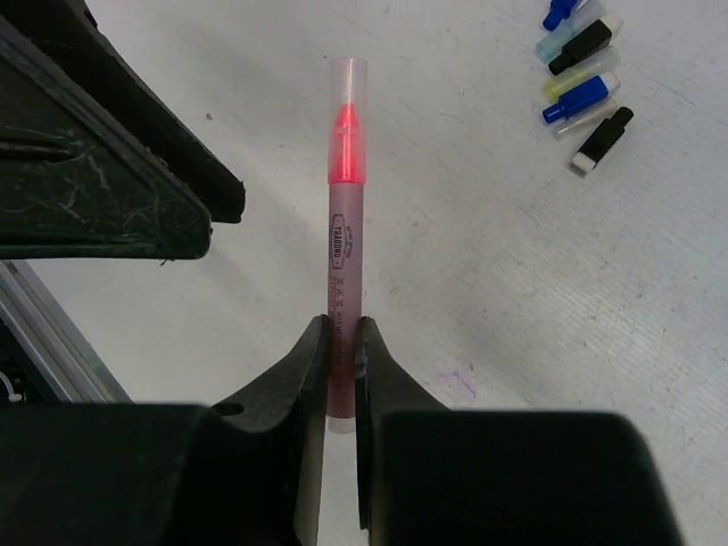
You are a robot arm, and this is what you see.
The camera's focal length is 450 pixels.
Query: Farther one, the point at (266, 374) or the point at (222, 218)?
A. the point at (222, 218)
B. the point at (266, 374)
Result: A.
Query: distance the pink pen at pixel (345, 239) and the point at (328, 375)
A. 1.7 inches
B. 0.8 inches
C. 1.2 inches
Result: A.
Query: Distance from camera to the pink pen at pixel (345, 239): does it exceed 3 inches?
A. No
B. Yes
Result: B.
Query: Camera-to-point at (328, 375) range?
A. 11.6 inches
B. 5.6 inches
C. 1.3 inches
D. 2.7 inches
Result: B.
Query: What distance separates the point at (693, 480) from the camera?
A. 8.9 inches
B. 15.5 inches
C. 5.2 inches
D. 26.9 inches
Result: A.
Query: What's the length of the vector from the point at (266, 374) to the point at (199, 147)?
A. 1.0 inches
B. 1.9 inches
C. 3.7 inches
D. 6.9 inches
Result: C.
